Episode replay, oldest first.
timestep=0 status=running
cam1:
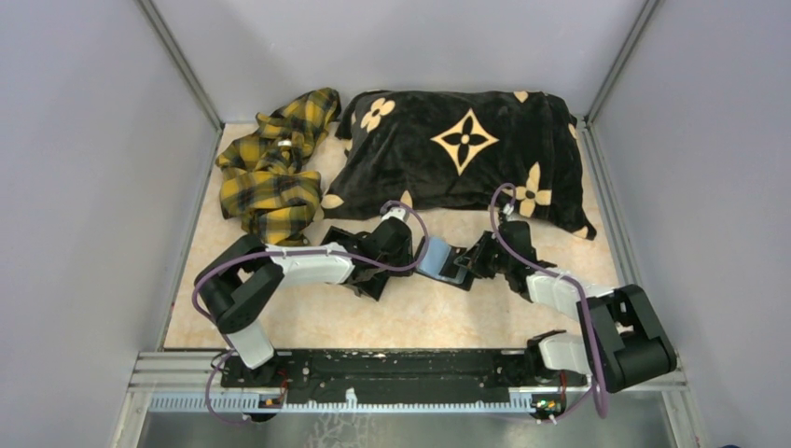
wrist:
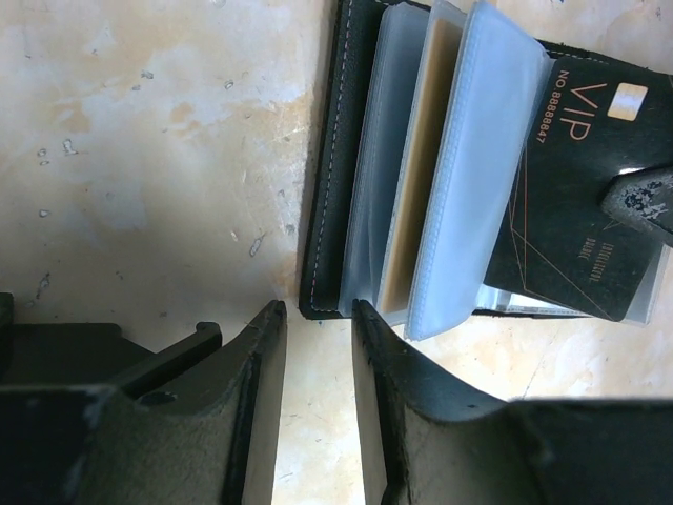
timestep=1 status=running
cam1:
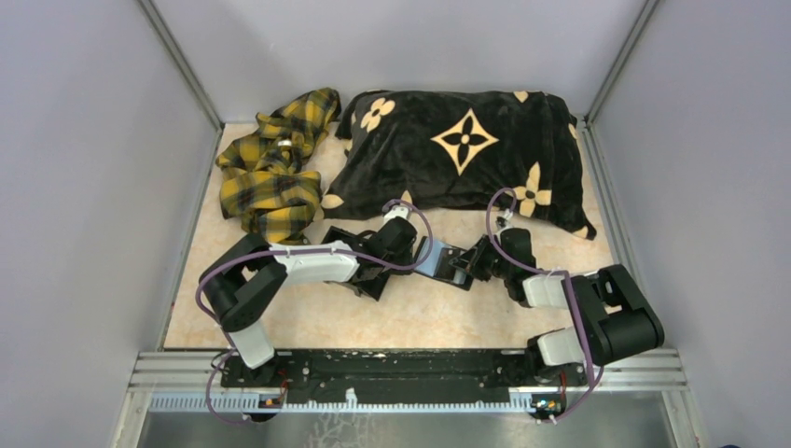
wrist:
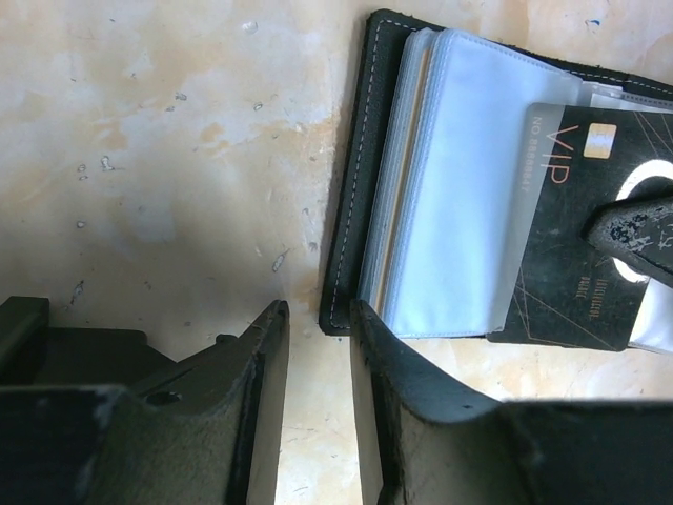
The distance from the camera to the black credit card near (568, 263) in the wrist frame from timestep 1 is 0.164 m.
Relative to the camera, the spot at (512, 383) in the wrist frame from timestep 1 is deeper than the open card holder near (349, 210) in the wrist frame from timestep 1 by 0.046 m.
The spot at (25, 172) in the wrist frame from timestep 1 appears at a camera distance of 0.120 m.
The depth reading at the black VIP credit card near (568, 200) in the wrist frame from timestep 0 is 0.164 m.
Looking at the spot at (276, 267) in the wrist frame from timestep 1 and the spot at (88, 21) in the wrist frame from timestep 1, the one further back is the spot at (276, 267) in the wrist frame from timestep 1.
